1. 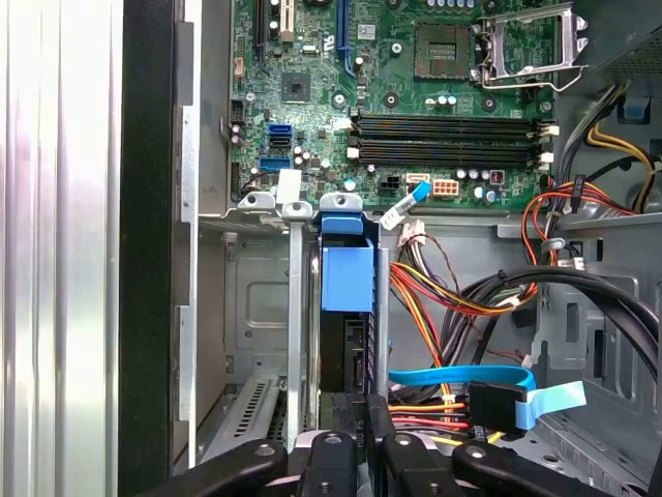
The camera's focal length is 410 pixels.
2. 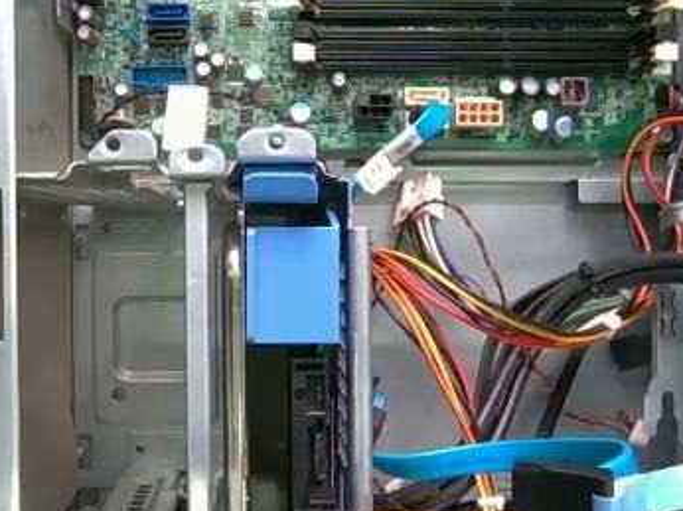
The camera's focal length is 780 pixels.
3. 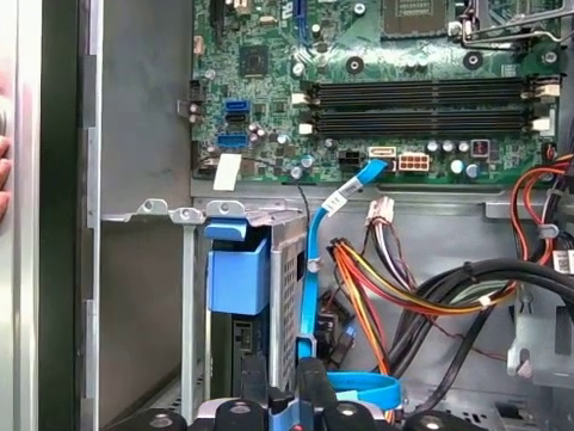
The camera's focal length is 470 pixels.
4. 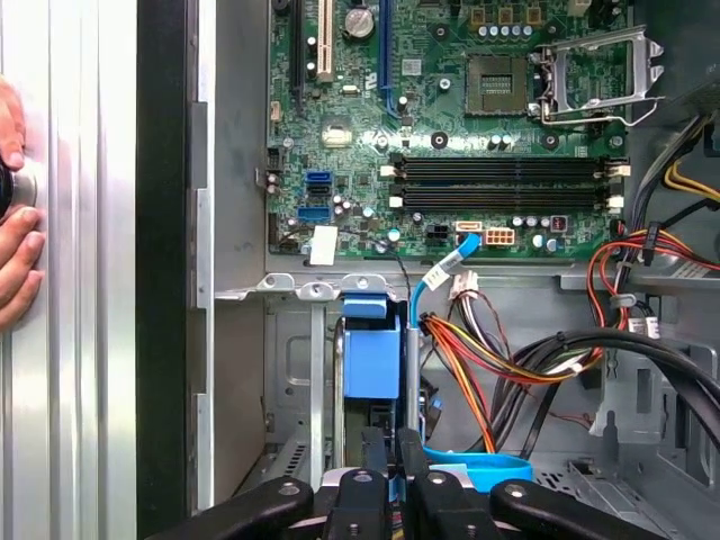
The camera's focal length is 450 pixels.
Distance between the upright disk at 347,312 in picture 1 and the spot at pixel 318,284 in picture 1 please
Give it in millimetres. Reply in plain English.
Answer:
Roughly 17 mm in a straight line.
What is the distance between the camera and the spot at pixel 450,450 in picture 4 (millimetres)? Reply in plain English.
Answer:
Roughly 322 mm from the viewpoint.
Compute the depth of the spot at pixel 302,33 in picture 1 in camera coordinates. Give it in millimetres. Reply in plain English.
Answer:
304 mm or so.
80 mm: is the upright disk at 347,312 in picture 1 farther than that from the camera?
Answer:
Yes.
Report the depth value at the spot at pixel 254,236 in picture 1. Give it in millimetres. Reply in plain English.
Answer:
The spot at pixel 254,236 in picture 1 sits about 317 mm away.
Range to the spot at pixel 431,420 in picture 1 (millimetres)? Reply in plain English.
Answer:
About 165 mm.
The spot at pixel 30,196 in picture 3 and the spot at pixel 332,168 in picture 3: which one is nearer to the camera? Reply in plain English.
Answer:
The spot at pixel 332,168 in picture 3 is closer to the camera.
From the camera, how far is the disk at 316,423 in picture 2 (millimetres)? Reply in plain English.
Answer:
About 181 mm from the camera.
